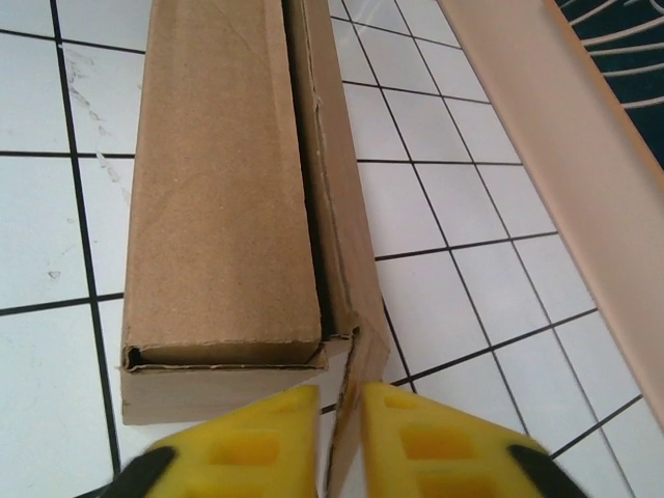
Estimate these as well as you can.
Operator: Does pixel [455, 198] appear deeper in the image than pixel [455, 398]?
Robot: yes
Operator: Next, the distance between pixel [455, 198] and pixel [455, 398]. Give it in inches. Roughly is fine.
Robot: 8 inches
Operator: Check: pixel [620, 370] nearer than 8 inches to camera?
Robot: no
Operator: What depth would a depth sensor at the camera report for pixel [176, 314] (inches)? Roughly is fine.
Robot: 4 inches
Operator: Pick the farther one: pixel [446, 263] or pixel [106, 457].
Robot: pixel [446, 263]
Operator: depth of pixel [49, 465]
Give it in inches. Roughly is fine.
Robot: 8 inches
